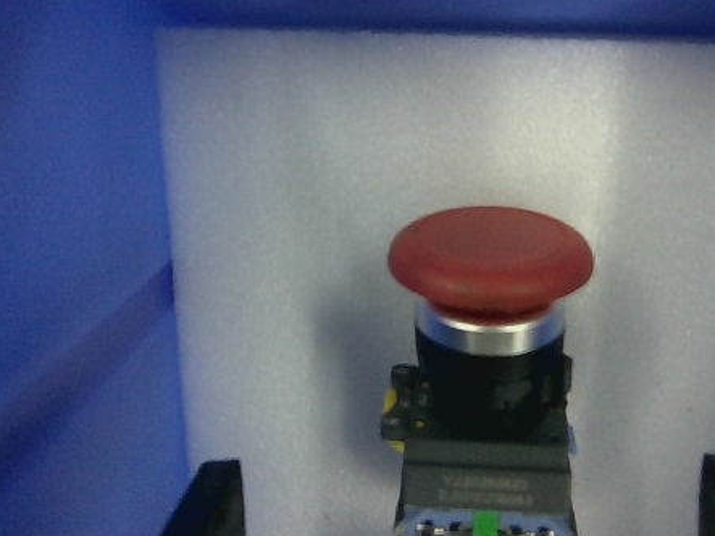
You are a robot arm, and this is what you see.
Operator: left or right of the gripper, the blue bin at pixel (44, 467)?
Robot: left
Operator: Which one, up or down in the camera frame, makes the tool point straight at the blue bin?
Robot: up
